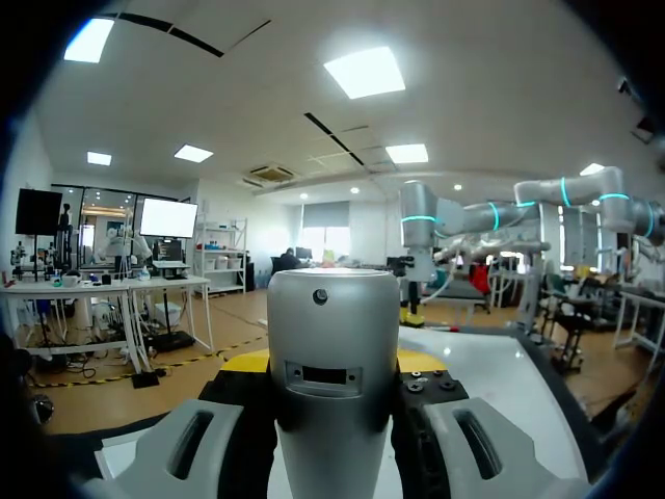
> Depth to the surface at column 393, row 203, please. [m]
5.045 m.
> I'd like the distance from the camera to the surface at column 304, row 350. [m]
0.074 m.
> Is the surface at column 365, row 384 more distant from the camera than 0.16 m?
No.
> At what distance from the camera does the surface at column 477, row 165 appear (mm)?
2990 mm.
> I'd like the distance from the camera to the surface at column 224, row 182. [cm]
450.5 cm.
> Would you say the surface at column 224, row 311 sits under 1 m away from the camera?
No.
